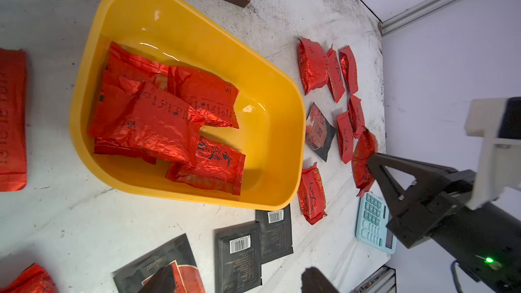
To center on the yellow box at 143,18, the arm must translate left.
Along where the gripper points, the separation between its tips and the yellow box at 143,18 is 16.1 centimetres.
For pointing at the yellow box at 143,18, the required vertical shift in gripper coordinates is up.
